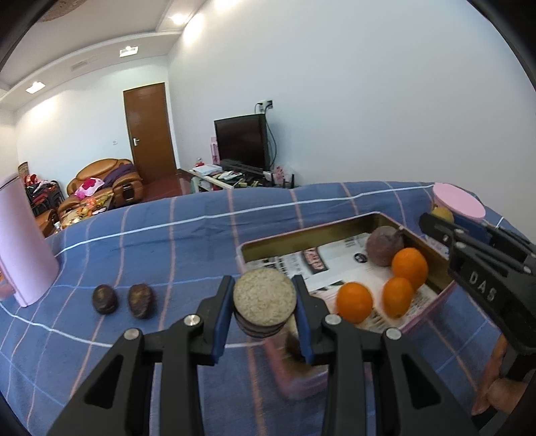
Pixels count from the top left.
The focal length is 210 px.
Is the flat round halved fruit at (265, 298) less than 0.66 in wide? no
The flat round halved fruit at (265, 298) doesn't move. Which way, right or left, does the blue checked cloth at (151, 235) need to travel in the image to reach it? right
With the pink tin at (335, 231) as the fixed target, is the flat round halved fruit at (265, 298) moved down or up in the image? up
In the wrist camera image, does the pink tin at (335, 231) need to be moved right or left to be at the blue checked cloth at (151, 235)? left
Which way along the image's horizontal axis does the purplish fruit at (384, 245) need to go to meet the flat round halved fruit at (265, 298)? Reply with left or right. left
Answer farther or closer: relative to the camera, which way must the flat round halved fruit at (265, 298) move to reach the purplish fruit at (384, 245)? farther
